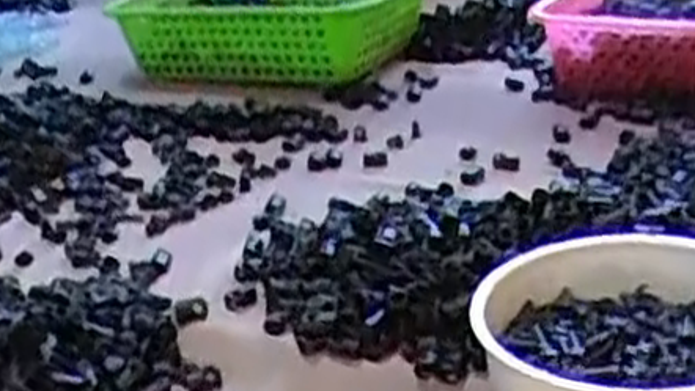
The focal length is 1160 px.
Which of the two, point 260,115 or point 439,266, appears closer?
point 439,266

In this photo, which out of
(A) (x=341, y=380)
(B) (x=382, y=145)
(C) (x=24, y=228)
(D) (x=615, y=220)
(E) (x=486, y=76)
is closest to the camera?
(A) (x=341, y=380)

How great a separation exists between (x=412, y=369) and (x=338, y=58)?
0.495 meters

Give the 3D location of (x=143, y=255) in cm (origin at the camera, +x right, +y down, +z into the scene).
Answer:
(-13.8, 4.1, 78.5)

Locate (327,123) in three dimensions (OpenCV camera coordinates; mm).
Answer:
(-17, -63, 1004)

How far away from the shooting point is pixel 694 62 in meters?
1.011

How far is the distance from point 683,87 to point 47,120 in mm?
562

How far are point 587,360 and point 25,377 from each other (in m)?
0.303

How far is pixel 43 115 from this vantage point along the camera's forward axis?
1.007 meters

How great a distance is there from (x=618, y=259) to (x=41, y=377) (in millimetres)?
329

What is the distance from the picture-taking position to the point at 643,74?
102.9 cm

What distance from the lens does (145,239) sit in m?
0.808

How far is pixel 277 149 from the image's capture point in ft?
3.109

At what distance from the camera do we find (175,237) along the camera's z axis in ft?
2.621

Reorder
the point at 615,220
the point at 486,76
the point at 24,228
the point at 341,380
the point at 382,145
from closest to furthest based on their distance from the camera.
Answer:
the point at 341,380 < the point at 615,220 < the point at 24,228 < the point at 382,145 < the point at 486,76

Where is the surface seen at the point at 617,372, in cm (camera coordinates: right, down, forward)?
(13.3, 8.8, 56.8)

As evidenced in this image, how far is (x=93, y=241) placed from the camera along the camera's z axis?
2.673 feet

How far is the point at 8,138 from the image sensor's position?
94.7 cm

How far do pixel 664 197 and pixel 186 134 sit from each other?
0.428 m

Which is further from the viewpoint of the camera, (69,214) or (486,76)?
(486,76)

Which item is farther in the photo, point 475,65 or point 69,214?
point 475,65

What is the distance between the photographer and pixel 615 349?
0.581 metres

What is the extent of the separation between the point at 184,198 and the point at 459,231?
26.0 cm
